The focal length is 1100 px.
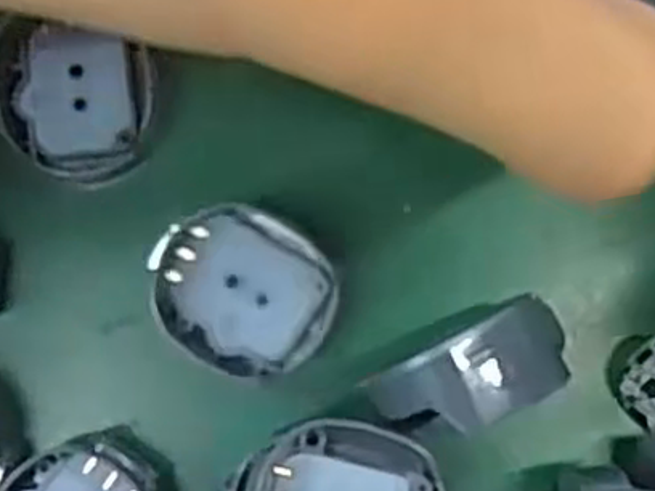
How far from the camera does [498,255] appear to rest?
0.189 metres

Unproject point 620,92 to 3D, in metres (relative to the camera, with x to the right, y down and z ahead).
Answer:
(0.025, -0.013, 0.096)

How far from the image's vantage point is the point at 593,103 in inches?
3.75

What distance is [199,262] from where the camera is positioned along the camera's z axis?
0.169m

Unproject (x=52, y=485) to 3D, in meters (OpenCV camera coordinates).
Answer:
(-0.043, 0.037, 0.166)

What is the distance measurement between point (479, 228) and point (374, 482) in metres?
0.051

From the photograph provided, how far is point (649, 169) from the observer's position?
10.0 centimetres

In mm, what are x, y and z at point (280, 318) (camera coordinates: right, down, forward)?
(-7, 11, 169)

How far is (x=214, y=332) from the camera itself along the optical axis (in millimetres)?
169

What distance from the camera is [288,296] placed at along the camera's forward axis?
0.168 m

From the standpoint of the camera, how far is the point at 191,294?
0.169 meters

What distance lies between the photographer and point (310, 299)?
0.168 meters

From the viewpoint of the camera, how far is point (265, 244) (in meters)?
0.168

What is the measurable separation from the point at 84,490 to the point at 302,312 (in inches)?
1.72

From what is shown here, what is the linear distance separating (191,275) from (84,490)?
3.7cm
